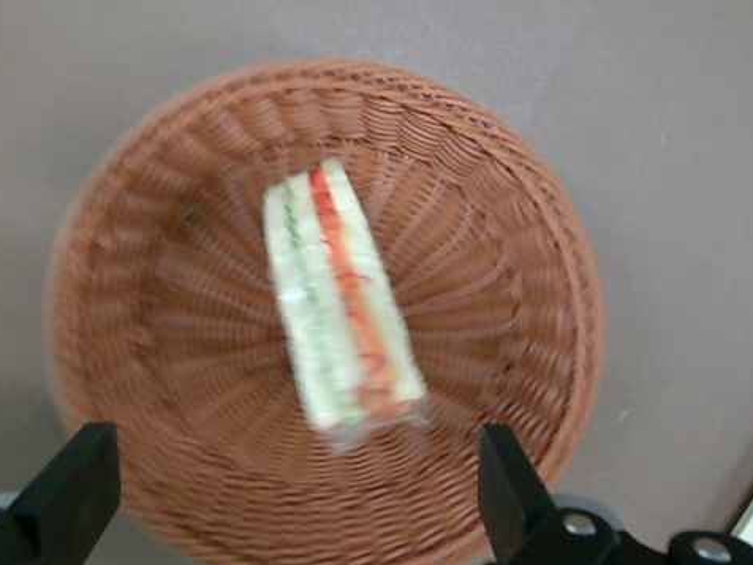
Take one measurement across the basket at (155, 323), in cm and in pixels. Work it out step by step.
Actual size ≈ 28.7 cm
Edge pixels: (133, 512), (516, 136)
Size in the image = sqrt((516 - 133)^2 + (512 - 136)^2) = 537 px
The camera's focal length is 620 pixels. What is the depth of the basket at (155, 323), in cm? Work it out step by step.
Depth = focal length * actual size / size in the image = 620 * 28.7 / 537 = 33.1 cm
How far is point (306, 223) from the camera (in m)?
0.317
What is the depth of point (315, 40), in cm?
34.6
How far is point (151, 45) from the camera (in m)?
0.347
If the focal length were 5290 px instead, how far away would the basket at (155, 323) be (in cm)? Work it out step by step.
Depth = focal length * actual size / size in the image = 5290 * 28.7 / 537 = 282.7 cm
